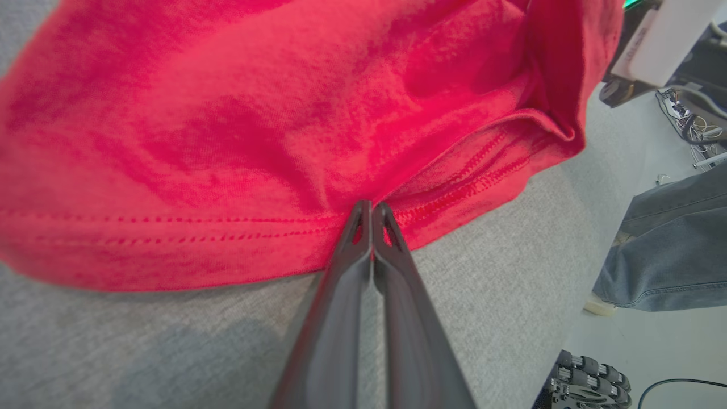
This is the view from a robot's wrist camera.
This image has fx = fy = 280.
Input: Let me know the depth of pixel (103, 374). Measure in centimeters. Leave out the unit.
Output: 7.6
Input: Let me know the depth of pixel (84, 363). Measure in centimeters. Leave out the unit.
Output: 7.4
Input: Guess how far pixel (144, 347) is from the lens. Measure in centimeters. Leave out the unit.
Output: 8.3
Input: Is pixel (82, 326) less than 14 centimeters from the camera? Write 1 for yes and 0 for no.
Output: 1
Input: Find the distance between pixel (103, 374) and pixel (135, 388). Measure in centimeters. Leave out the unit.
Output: 1.0
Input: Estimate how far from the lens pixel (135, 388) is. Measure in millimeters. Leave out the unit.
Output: 78
